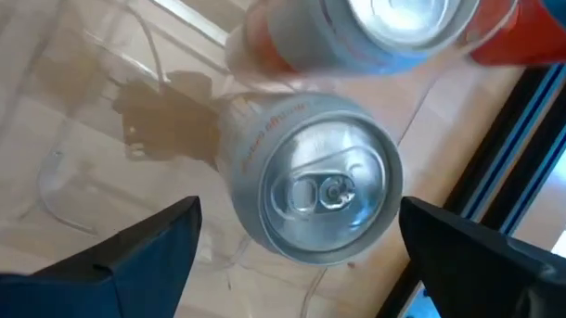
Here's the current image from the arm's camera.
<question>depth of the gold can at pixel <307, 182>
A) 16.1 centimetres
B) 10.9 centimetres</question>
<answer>B</answer>
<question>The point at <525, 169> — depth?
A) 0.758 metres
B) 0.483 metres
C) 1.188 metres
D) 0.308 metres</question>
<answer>D</answer>
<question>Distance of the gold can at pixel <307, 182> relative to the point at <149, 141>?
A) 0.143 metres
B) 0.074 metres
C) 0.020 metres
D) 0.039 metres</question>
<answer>A</answer>
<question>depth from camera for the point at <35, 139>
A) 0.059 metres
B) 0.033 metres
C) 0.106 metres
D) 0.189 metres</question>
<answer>D</answer>
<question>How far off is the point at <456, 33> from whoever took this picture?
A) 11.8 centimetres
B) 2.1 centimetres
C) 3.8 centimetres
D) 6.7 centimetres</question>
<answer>A</answer>
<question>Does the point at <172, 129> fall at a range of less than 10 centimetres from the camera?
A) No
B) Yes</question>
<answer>A</answer>
